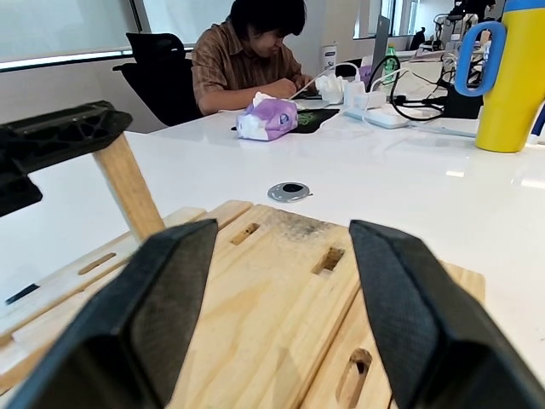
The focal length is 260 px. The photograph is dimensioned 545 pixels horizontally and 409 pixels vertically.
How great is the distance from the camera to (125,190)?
0.18 metres

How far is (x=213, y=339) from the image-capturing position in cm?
15.5

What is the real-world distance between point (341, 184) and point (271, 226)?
6.54 inches

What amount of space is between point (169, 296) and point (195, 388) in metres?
0.09

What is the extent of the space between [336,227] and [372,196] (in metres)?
0.13

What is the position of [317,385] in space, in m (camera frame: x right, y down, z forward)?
(0.020, 0.084, 0.129)

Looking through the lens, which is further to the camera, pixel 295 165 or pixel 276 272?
pixel 295 165

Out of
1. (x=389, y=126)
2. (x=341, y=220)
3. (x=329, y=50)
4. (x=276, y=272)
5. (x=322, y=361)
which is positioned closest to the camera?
(x=322, y=361)

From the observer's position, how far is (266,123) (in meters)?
0.58

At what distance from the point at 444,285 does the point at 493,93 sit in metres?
0.49

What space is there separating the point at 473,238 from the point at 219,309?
243 mm

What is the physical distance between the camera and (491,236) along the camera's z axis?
9.77 inches

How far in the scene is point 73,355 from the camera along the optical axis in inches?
1.88

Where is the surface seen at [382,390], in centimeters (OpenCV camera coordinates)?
(5.1, 8.3, 12.4)

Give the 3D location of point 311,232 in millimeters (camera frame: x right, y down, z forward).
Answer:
(32, 13, 233)

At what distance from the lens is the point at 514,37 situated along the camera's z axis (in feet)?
1.12

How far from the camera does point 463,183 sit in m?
0.34

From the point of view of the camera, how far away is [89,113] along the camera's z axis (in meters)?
0.15

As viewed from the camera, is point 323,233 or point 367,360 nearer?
point 367,360

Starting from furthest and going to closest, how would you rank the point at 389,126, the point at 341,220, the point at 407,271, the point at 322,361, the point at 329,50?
the point at 329,50, the point at 389,126, the point at 341,220, the point at 322,361, the point at 407,271

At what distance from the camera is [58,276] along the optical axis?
220 millimetres

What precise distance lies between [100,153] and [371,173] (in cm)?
34.5

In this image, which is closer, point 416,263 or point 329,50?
point 416,263
